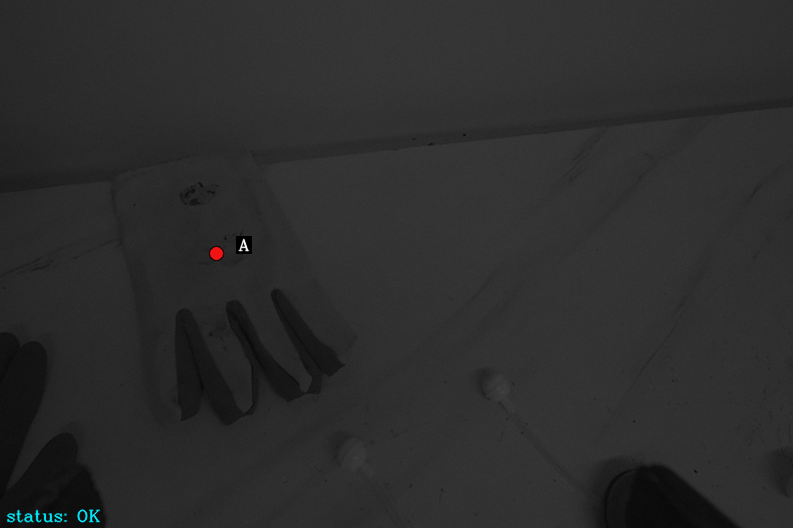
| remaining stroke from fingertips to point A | 314 millimeters. |
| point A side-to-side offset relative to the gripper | 130 millimeters to the left. |
